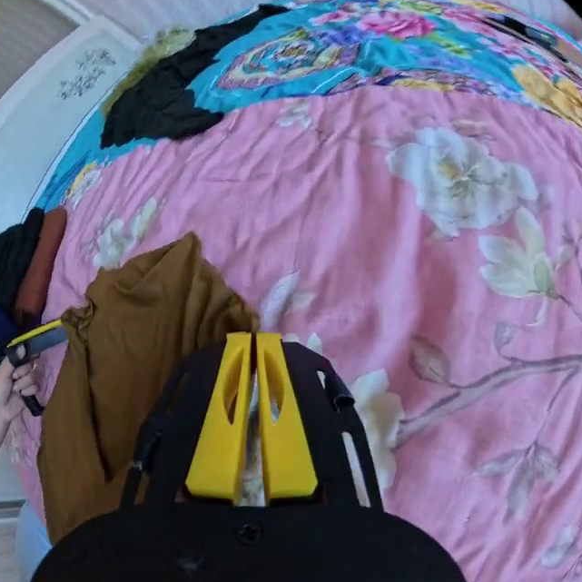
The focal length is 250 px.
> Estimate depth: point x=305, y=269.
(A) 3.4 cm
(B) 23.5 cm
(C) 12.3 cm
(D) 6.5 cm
(B) 23.5 cm
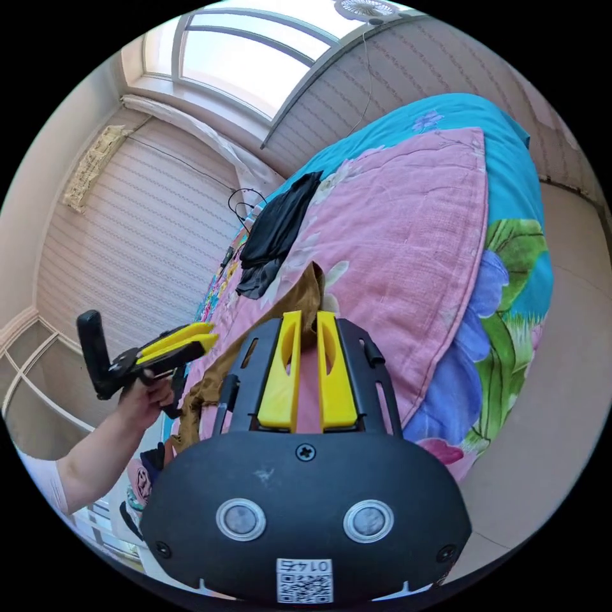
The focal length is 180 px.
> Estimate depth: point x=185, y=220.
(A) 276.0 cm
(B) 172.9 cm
(B) 172.9 cm
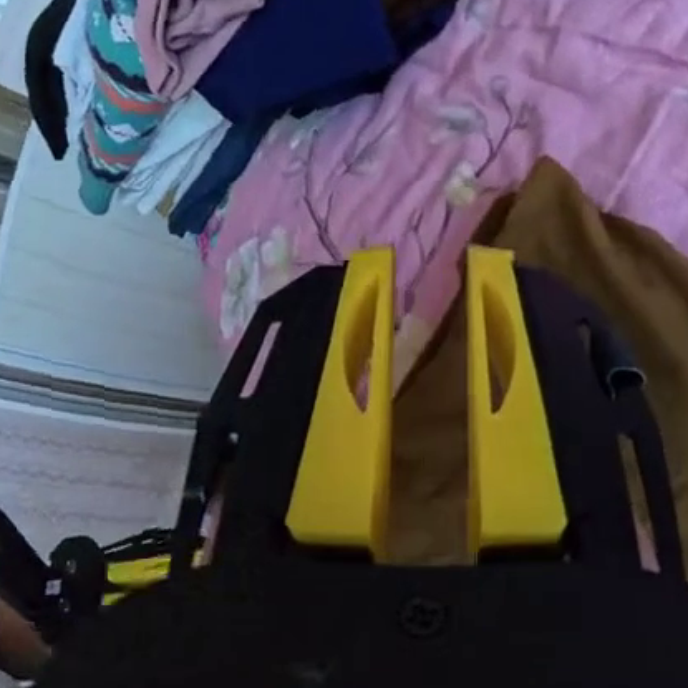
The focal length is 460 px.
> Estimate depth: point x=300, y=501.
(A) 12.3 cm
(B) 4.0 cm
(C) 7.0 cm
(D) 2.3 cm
(C) 7.0 cm
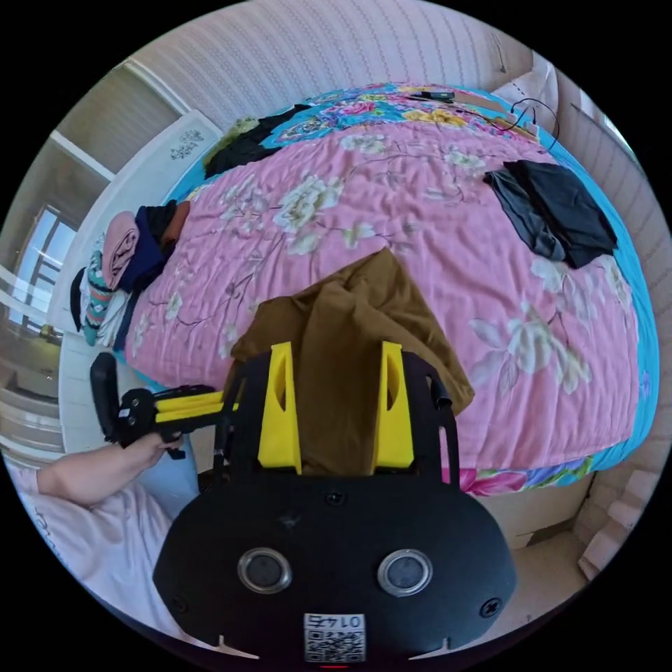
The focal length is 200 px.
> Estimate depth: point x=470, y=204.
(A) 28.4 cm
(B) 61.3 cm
(A) 28.4 cm
